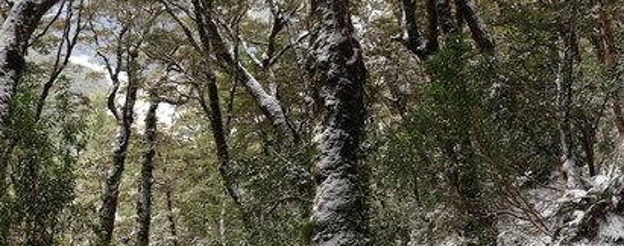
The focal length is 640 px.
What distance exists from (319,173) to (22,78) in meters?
4.88

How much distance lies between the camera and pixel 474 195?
748 cm

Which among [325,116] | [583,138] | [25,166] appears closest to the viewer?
[325,116]

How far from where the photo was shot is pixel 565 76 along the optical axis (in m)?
8.09

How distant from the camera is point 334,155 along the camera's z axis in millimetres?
4754

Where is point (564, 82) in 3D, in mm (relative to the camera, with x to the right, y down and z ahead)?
(3221, -518, 8191)

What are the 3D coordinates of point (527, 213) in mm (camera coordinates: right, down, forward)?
(2470, 1033, 7373)

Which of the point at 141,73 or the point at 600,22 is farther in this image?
the point at 141,73

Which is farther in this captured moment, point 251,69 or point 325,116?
point 251,69

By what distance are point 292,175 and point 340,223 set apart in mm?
3857

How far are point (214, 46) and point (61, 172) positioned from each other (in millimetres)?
6047

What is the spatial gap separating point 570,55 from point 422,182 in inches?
94.9

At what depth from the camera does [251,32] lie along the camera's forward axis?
62.1 feet

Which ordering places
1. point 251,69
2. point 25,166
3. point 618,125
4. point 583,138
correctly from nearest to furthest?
point 25,166
point 583,138
point 618,125
point 251,69

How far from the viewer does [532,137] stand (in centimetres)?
854

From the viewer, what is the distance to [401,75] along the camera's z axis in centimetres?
1455

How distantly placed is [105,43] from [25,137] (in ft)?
39.5

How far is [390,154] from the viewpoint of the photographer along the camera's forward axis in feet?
24.6

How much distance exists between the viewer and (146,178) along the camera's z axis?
581 inches

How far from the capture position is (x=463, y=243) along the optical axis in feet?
27.1

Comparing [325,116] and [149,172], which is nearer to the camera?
[325,116]

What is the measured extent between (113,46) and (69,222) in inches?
464

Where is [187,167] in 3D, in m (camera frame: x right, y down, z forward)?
(-4.55, 1.63, 23.33)
